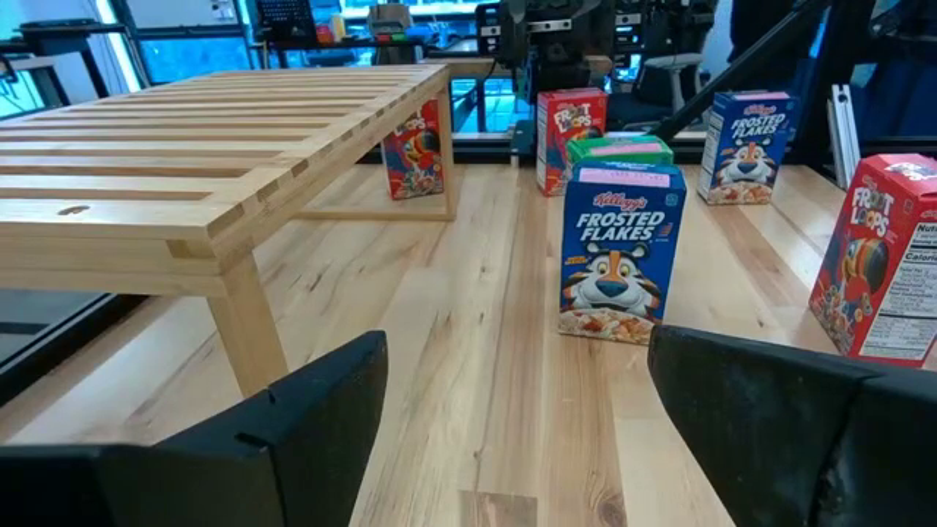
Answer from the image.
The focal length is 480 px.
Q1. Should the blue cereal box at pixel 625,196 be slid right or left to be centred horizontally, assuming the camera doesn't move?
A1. left

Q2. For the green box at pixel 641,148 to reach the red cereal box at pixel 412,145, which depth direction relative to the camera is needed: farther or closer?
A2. farther

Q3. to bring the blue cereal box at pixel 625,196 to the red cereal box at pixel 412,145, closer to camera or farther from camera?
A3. farther

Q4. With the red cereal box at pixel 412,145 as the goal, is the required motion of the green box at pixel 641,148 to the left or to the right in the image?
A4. left

